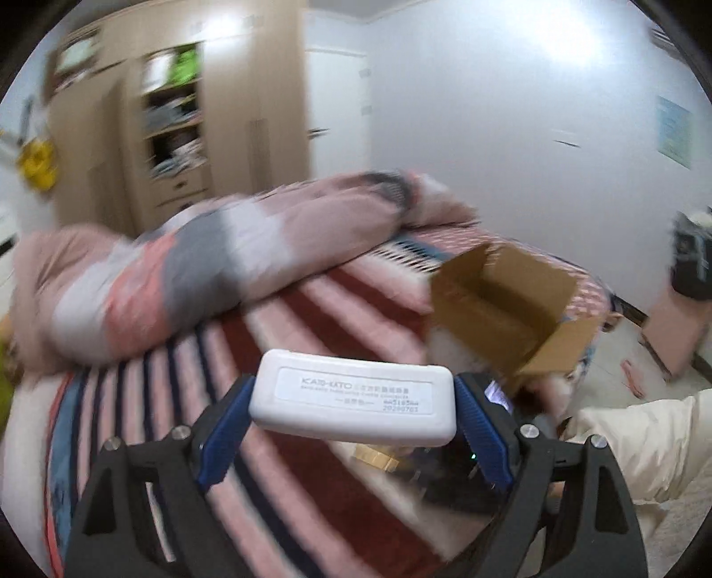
What is the distance between the camera and pixel (175, 126)? Give it in m. Roughly is fine. 1.3 m
What's the depth to pixel (446, 218)? Give it in m. Roughly is fine. 1.0 m
What distance separates pixel (341, 164) from the camera? Give it in m. Roughly is fine. 2.7 m
Am I right that pixel (520, 311) is closer to the camera than pixel (224, 168), or not? Yes
Which of pixel (256, 109) and pixel (337, 189) is at the front, depth-wise? Pixel (337, 189)
Between pixel (520, 311) and pixel (337, 189), what's the distance? Give it in m. Roughly is fine. 0.7 m
Work out how far pixel (341, 164) is from pixel (224, 168). Give it in m. Roughly is fine. 1.4 m
